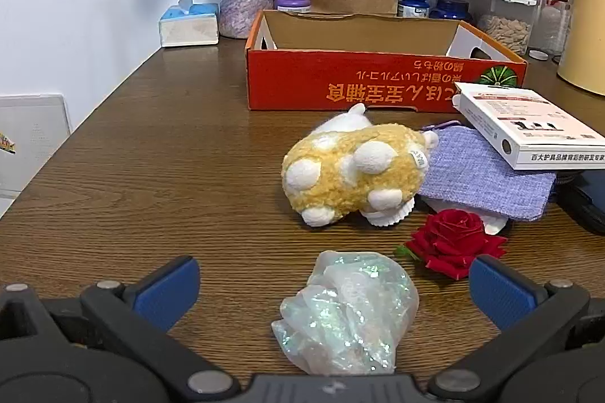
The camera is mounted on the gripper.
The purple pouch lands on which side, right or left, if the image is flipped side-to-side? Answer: Left.
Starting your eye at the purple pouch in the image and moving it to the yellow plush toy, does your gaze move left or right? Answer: Left.
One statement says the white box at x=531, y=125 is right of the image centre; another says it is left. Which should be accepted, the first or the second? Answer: The first.
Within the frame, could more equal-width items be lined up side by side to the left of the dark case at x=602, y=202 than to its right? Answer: Yes.
